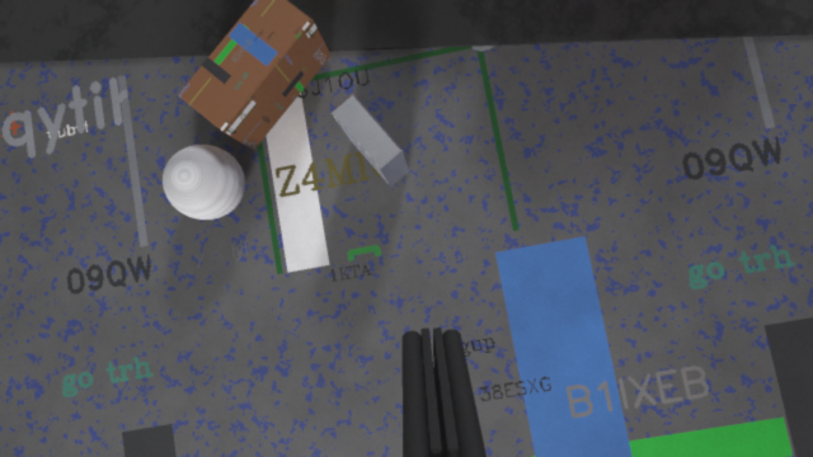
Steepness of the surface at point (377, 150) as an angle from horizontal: 0 degrees
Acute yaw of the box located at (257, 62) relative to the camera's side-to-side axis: 51 degrees
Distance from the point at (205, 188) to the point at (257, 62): 2.6 inches
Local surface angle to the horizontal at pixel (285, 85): 90 degrees
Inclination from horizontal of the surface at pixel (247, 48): 0 degrees
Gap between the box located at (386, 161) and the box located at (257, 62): 1.6 inches
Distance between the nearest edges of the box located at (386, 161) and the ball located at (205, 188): 2.3 inches
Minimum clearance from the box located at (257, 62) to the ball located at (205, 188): 0.3 inches
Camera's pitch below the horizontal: 85 degrees
